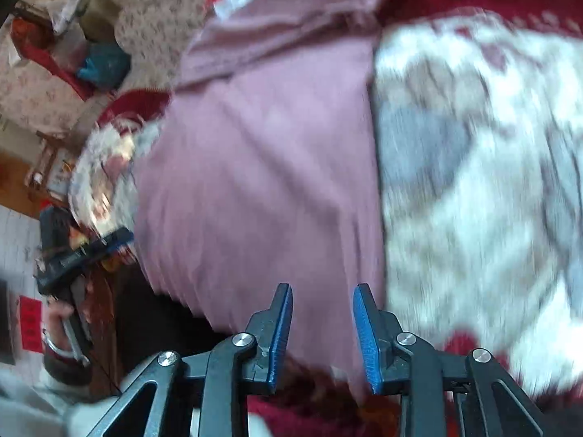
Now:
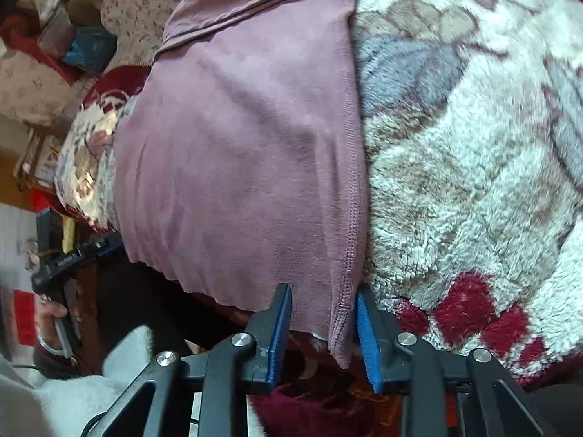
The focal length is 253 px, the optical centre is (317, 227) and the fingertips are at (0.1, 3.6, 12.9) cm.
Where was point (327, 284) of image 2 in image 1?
[347, 333]
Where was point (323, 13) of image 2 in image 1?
[344, 76]
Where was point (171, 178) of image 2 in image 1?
[198, 224]
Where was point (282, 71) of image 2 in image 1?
[309, 137]
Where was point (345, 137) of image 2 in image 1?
[366, 214]
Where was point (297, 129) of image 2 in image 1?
[323, 200]
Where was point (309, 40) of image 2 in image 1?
[333, 108]
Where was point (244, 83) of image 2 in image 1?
[270, 141]
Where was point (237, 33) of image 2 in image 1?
[258, 80]
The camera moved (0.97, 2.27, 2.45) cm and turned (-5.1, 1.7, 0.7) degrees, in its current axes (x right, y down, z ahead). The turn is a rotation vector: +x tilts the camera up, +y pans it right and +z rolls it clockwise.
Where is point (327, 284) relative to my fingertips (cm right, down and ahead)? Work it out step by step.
Same point in image 1: (347, 333)
Lens distortion: too large to triangulate
Estimated depth ≈ 12.1 cm
Right of the camera = (x − centre x) × depth / focal length = (327 − 317) × 12.1 / 253 = 0.5 cm
Down from the camera = (y − centre y) × depth / focal length = (284 − 227) × 12.1 / 253 = 2.7 cm
Offset = (right, down, depth) − fingertips = (0.5, 2.7, 12.1) − (0.1, 3.6, 12.9) = (0.4, -0.9, -0.8) cm
Between the fingers? maybe
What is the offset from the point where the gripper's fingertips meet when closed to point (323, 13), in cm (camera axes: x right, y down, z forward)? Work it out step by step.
Same point in image 1: (344, 76)
Lens distortion: too large to triangulate
Estimated depth ≈ 14.1 cm
Right of the camera ≈ 0.4 cm
Down from the camera ≈ -16.3 cm
Offset = (right, down, depth) − fingertips = (0.4, -16.3, 14.1) − (0.1, 3.6, 12.9) = (0.3, -19.9, 1.2) cm
Between the fingers? no
